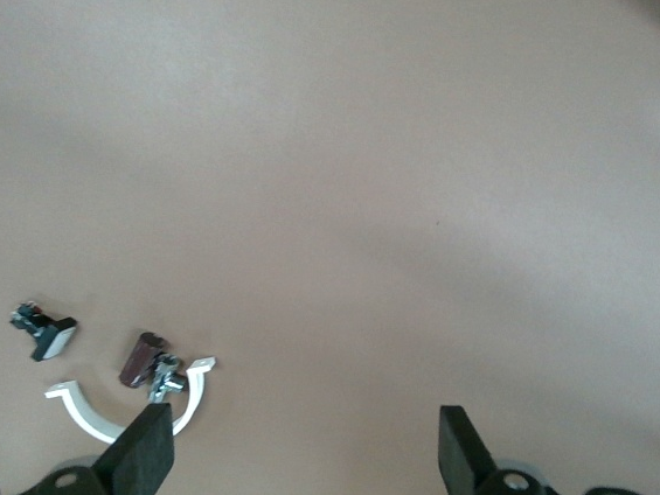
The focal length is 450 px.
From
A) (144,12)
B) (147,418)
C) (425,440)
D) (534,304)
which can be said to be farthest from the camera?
(425,440)

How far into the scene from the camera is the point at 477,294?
526 mm

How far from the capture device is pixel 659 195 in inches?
19.84

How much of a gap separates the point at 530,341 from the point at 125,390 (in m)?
0.496

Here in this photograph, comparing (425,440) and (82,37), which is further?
(425,440)

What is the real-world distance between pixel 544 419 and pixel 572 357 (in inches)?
3.47

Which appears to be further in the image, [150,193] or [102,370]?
[102,370]

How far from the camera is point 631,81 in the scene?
47.9 cm

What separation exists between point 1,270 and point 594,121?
68.2 centimetres

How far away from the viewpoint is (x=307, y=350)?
53.9 cm

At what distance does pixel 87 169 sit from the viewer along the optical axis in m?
0.495

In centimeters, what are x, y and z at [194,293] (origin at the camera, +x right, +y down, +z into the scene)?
(-15.7, 5.4, 52.4)

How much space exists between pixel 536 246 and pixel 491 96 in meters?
0.176

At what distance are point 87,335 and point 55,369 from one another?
6.2 cm

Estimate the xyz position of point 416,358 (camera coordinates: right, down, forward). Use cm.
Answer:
(10.4, 13.5, 54.2)

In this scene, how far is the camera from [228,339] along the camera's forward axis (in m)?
0.535

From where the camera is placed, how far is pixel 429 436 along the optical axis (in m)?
0.563

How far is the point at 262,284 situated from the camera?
52.2 cm

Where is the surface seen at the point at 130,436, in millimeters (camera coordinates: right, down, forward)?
(-56, 53, 125)

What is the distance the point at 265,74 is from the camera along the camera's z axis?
0.477m

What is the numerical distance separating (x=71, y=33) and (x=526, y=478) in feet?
1.809

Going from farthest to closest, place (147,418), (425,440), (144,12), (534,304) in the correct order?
(425,440) > (534,304) > (144,12) > (147,418)

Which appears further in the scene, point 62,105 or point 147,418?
point 62,105
